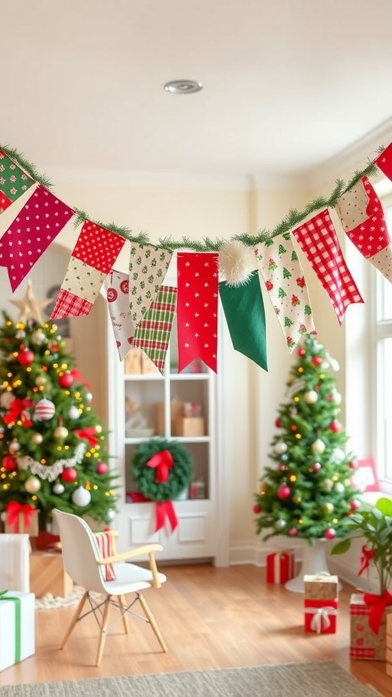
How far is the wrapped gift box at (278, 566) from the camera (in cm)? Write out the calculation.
Endpoints: (280, 551), (280, 585)
Actual size ≈ 22.7 cm
Apparent size = 585 - 551 = 34 px
Focal length ≈ 830 px
Distance from the camera = focal length * actual size / apparent size = 830 * 22.7 / 34 = 554.1 cm
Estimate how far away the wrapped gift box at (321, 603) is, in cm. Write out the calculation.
Endpoints: (321, 573), (321, 634)
Actual size ≈ 32.8 cm
Apparent size = 634 - 573 = 61 px
Distance from the camera = focal length * actual size / apparent size = 830 * 32.8 / 61 = 446.3 cm
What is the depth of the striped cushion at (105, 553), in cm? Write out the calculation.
Endpoints: (102, 531), (113, 580)
Actual size ≈ 26.6 cm
Apparent size = sqrt((113 - 102)^2 + (580 - 531)^2) = 50 px
Distance from the camera = focal length * actual size / apparent size = 830 * 26.6 / 50 = 441.6 cm
